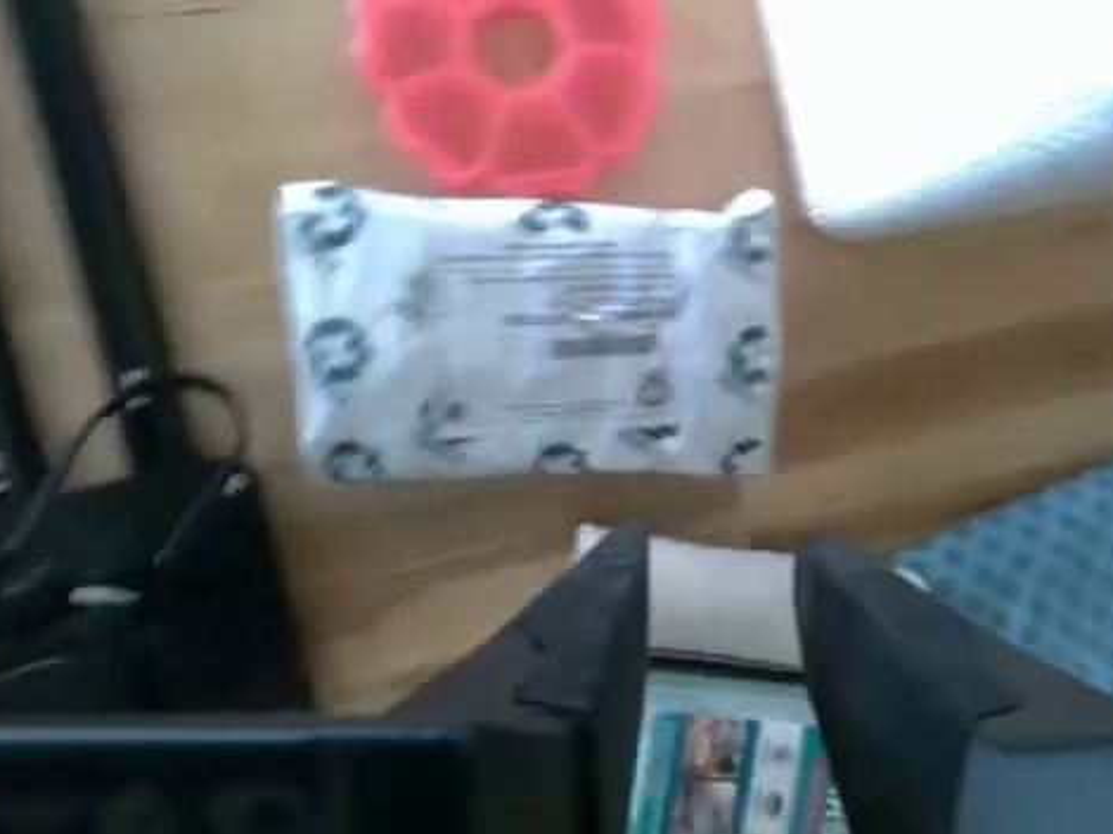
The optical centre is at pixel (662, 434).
**Question:** Give three numbers, x, y, z, in centimetres: the position of the pink-red disc relative to the camera, with axes x right, y down, z forward.
**Answer:** (-6.2, -15.2, 31.5)

**Question:** Compute the position of the white printed packet relative to the camera in centimetres. Axis convention: x right, y down, z forward.
**Answer:** (-4.8, -3.9, 28.7)

